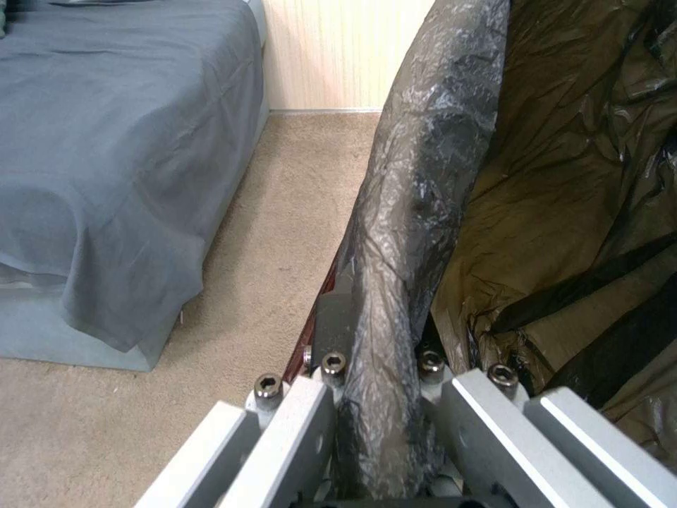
**Does the spot at (58, 322) appear deeper in the image than the spot at (376, 39)?**
No.

**Does the spot at (164, 25) appear deeper in the image than the spot at (23, 161)?**
Yes.

**Does the spot at (110, 355) appear deeper in the image than the spot at (433, 75)?**
Yes.

**The spot at (376, 39) is how far from the spot at (110, 355)? (Unit: mm) Roughly is fine.**
~874 mm.

**Estimate depth: the spot at (32, 240). (Unit: mm) Roughly is fine.**
~411 mm.

**Distance, the spot at (164, 25) to the spot at (32, 240)? (Unit: mm) Roughly is fine.**
~504 mm.

